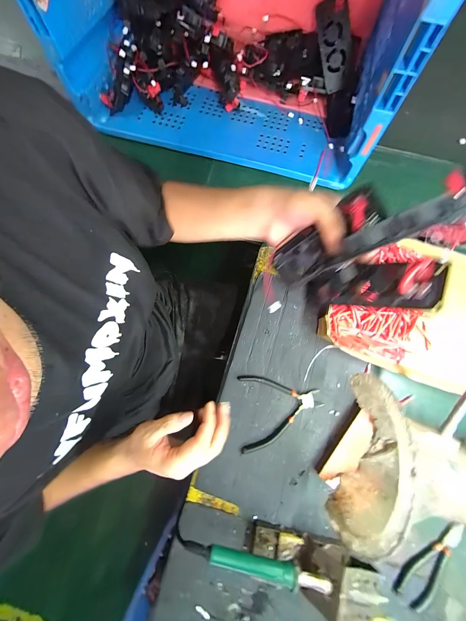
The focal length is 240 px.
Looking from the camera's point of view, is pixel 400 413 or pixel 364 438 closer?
pixel 400 413

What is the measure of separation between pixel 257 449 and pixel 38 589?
1.173 metres

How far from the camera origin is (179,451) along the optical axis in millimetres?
287

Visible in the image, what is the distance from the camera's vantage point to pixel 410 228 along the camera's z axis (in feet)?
0.657

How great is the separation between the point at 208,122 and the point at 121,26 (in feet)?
0.747

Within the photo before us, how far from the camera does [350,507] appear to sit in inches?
13.78

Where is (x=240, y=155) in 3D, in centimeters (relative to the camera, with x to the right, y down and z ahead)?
(1.7, -32.5, 50.1)

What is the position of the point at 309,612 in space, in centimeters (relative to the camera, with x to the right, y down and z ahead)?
(12.4, 49.2, 39.1)

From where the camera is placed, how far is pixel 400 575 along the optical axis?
0.388 metres

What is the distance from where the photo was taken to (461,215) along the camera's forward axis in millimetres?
182

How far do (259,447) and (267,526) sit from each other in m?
0.119

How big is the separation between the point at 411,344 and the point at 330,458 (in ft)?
0.809

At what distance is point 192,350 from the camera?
0.559 metres

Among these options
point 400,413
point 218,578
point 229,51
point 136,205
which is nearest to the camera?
point 400,413

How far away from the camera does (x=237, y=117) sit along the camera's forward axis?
533 millimetres

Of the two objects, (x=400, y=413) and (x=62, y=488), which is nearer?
(x=400, y=413)

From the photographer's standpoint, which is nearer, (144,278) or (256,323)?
(144,278)

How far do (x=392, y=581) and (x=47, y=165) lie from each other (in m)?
0.694

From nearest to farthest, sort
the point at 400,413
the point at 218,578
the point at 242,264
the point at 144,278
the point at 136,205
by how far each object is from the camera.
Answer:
the point at 400,413, the point at 136,205, the point at 144,278, the point at 218,578, the point at 242,264

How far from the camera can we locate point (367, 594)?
33.5cm

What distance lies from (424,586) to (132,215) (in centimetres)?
70.1

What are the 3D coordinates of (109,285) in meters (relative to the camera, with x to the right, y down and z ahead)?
(-0.146, -0.029, 0.284)

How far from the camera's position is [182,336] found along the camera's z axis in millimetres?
552
